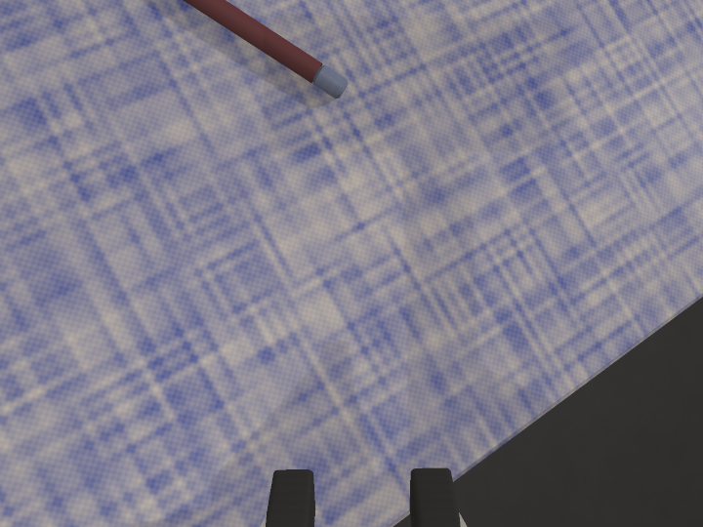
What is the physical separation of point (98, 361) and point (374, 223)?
9.7 cm

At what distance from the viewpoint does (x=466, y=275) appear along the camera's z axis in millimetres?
208

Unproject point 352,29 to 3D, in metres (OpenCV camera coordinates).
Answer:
(0.001, -0.085, 0.214)

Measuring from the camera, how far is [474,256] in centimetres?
21.0

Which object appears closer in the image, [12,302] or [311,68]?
[12,302]

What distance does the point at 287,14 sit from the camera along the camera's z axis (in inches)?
8.20

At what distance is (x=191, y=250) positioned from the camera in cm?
18.6

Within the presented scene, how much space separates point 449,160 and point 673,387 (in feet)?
3.868

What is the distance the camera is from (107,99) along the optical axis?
0.187m

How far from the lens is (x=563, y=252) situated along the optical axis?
219 mm

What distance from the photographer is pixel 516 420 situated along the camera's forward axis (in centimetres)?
20.3

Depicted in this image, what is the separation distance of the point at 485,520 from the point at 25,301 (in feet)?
3.371

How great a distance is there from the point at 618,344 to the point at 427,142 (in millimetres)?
103

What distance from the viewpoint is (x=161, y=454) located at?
0.173 meters

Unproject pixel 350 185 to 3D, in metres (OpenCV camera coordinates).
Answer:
(-0.001, -0.027, 0.203)

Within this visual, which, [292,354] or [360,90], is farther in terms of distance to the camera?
[360,90]
